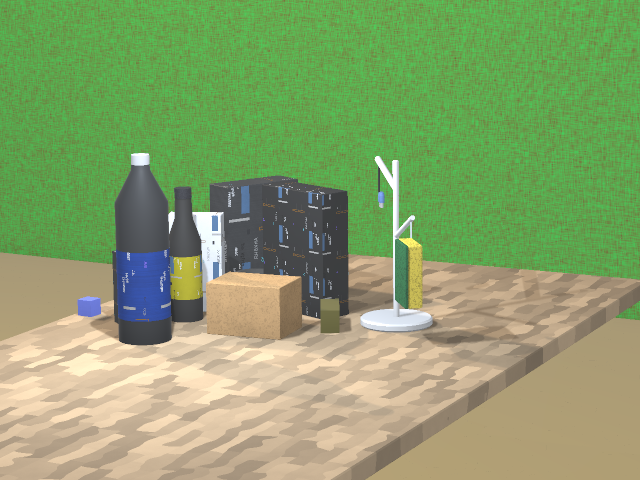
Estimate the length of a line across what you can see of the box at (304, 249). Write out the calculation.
Real size ≈ 22.9 cm
Edges: (304, 184), (306, 315)
Size in pixels = sqrt((306 - 304)^2 + (315 - 184)^2) = 131 px
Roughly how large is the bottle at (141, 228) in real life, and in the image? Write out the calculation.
Real size ≈ 31.4 cm
Edges: (140, 153), (145, 344)
Size in pixels = sqrt((145 - 140)^2 + (344 - 153)^2) = 191 px
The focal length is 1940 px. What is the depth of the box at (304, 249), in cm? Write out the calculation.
Depth = focal length * real size / size in pixels = 1940 * 22.9 / 131 = 339.1 cm
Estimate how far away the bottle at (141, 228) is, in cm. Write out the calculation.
Depth = focal length * real size / size in pixels = 1940 * 31.4 / 191 = 318.9 cm
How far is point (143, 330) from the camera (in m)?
3.193
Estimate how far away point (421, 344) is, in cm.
318.2
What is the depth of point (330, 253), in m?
3.352
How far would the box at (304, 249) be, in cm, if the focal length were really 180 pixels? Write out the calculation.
Depth = focal length * real size / size in pixels = 180 * 22.9 / 131 = 31.5 cm
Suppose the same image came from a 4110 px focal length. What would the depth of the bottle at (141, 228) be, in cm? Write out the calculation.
Depth = focal length * real size / size in pixels = 4110 * 31.4 / 191 = 675.7 cm
